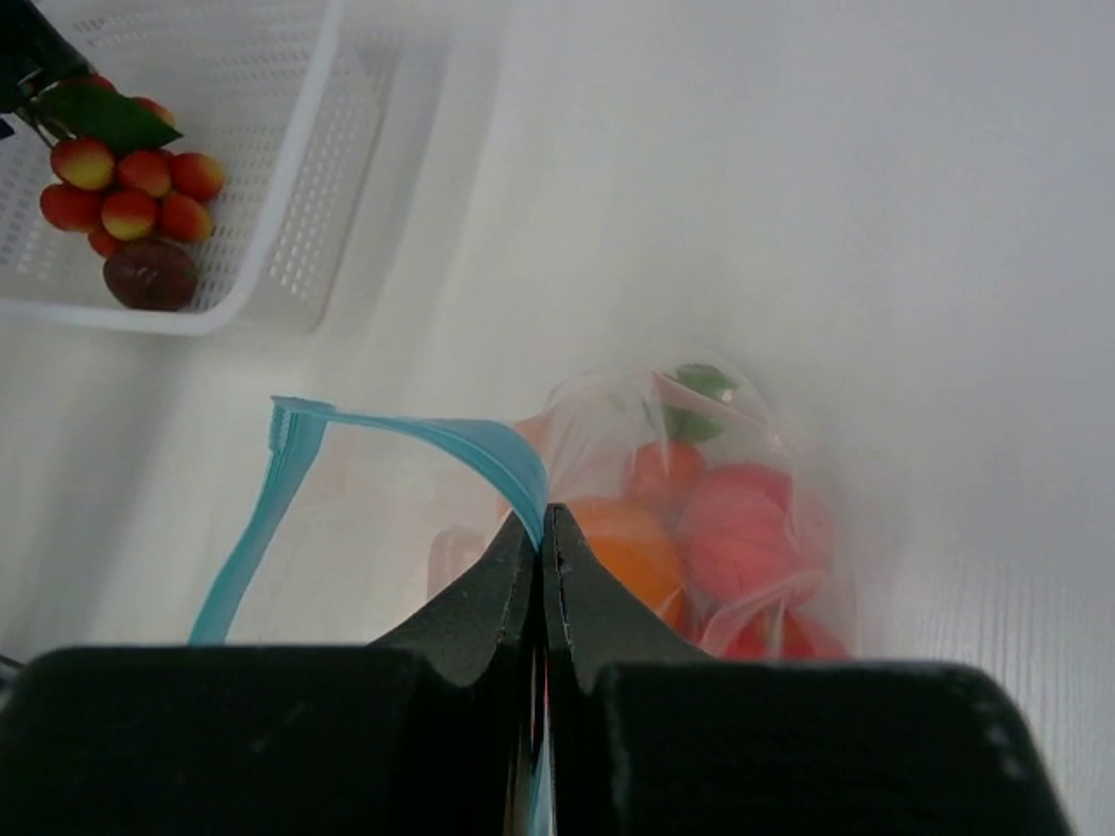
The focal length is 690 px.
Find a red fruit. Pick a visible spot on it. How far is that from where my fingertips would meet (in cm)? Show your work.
Where the fingertips would meet: at (540, 516), depth ≈ 14.9 cm
Red fruit: at (67, 208), depth ≈ 51.4 cm
Forward = object depth - fingertip depth = 51.4 - 14.9 = 36.5 cm
Right of the fingertips ≈ -37.0 cm
Down from the fingertips ≈ -18.5 cm
Straight-line distance = sqrt(forward^2 + right^2 + down^2) = sqrt(36.5^2 + (-37.0)^2 + (-18.5)^2) = 55.2 cm
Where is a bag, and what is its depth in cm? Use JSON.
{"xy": [683, 434], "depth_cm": 37.6}
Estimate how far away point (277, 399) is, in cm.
49.0
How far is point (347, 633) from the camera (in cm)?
42.7
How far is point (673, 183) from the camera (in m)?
0.428
